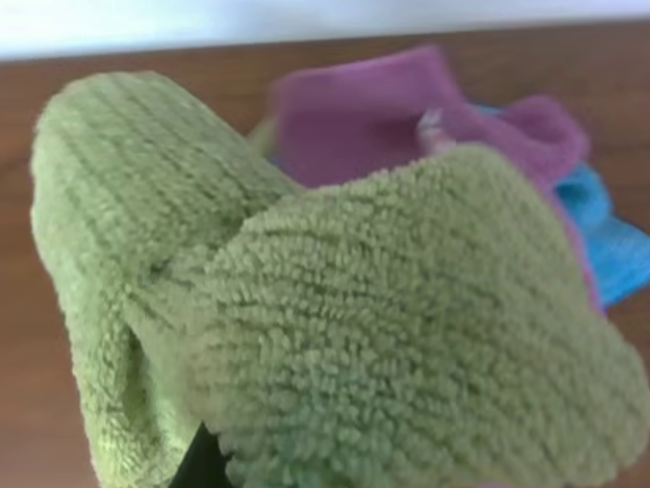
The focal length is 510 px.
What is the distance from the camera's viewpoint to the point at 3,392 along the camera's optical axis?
308 millimetres

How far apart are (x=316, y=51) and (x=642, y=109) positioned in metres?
0.25

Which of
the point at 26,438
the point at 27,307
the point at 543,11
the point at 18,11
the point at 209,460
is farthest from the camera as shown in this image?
the point at 543,11

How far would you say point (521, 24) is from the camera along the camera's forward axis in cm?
43.4

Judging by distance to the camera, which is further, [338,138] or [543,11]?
[543,11]

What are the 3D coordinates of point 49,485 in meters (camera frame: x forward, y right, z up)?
(0.296, -0.170, -0.151)

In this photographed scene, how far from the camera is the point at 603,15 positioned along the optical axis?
0.44m

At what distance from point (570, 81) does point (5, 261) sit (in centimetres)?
44.2

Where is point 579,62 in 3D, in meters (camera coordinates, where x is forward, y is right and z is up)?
(0.428, 0.196, 0.142)

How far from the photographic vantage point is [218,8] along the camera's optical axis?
0.38m

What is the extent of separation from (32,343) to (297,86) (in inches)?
9.54

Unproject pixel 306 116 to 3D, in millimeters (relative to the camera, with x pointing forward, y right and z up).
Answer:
(318, -12, 79)

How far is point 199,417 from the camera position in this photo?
78mm

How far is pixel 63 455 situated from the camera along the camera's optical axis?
11.90 inches

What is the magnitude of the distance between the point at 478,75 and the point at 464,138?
144 mm

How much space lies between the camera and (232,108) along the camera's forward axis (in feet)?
1.26

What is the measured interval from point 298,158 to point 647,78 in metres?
0.29

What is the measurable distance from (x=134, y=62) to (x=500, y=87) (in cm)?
28.6

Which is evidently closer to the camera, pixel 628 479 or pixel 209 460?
pixel 209 460

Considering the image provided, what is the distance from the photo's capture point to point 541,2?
41.9cm

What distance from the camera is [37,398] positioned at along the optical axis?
1.014 feet

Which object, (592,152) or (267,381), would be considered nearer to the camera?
(267,381)

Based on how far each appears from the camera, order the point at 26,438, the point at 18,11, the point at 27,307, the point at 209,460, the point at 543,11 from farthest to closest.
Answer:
1. the point at 543,11
2. the point at 18,11
3. the point at 27,307
4. the point at 26,438
5. the point at 209,460
